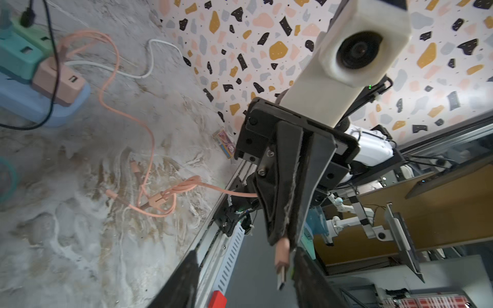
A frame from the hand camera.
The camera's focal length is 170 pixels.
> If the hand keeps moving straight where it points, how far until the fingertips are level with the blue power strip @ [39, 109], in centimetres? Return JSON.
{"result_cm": 17.1}
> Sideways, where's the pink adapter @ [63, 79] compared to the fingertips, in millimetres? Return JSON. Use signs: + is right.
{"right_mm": -233}
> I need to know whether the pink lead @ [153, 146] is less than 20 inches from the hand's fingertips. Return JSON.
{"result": true}
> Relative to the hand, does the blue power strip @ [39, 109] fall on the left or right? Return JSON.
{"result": "left"}
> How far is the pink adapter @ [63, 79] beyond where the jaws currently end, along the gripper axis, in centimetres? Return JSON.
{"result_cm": 18.2}
